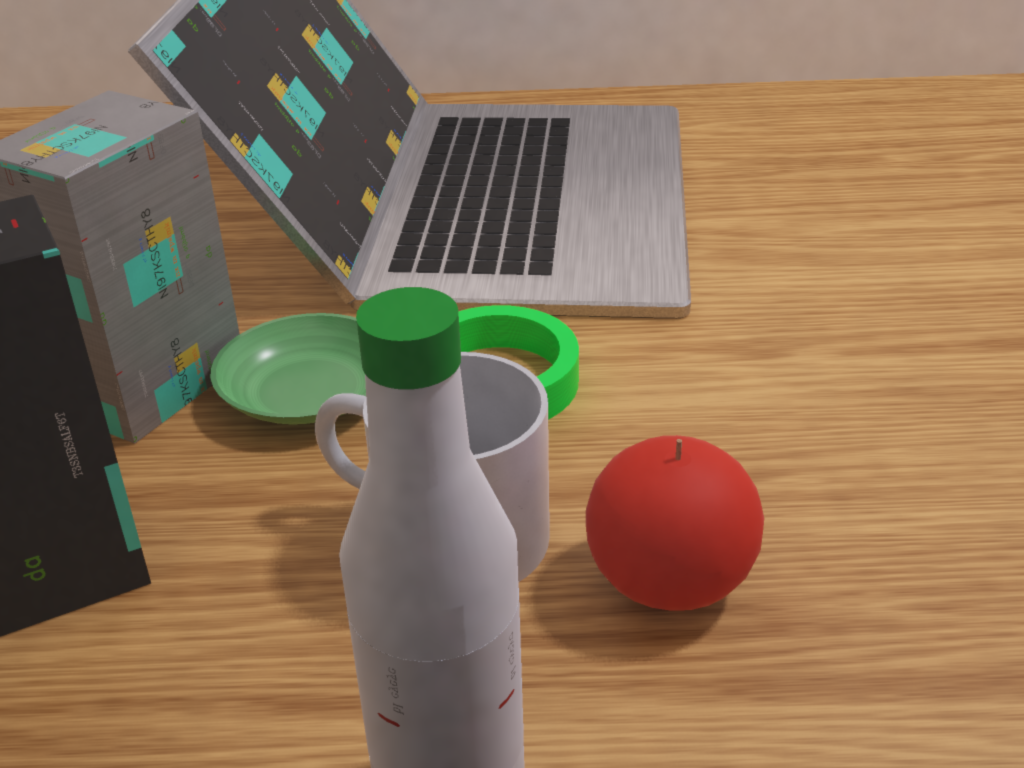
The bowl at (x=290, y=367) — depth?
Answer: 0.74m
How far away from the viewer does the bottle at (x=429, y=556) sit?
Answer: 0.38m
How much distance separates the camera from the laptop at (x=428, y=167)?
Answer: 0.94m
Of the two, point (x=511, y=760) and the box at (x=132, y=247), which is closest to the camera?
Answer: point (x=511, y=760)
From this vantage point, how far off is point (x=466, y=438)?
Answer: 0.38m
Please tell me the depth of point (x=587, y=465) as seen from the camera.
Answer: 0.66m
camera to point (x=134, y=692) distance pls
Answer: 0.54m
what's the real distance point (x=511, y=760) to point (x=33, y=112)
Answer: 0.87m
